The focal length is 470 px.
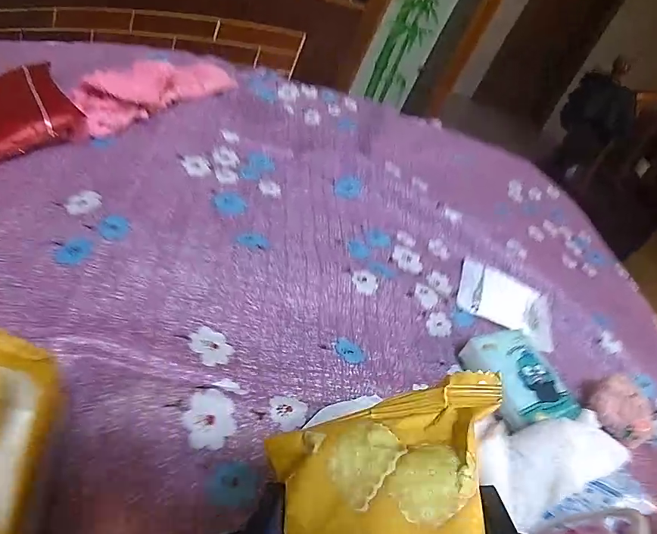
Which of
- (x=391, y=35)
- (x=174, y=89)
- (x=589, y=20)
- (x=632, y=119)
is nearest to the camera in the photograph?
(x=174, y=89)

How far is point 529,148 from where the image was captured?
3.71 meters

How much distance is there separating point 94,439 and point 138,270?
0.11 metres

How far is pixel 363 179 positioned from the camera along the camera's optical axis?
0.41 metres

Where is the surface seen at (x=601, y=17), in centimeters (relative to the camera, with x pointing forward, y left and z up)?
(356.0, -250.7, 266.0)

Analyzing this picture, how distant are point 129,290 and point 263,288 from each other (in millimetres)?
75

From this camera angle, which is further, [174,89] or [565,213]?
[565,213]

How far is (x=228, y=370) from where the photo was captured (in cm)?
21.2

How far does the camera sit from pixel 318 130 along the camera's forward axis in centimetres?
45.3

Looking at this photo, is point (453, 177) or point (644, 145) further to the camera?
point (644, 145)

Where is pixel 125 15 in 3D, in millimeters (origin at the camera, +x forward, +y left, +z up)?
(863, 455, 585)

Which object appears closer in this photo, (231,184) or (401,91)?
(231,184)

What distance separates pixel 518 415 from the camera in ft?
0.76

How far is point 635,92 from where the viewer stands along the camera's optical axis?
2443 mm

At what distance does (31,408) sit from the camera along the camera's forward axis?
5.02 inches

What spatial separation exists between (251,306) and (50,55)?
433 mm

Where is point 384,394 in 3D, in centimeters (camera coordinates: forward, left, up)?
(23.1, -2.9, -6.5)

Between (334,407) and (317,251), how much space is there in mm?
126

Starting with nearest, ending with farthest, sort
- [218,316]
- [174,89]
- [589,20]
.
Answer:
1. [218,316]
2. [174,89]
3. [589,20]

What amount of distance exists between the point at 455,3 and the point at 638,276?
160.8 centimetres

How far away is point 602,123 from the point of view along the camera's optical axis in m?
2.54

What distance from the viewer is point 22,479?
0.355 ft

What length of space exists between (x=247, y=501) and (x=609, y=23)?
5.14m
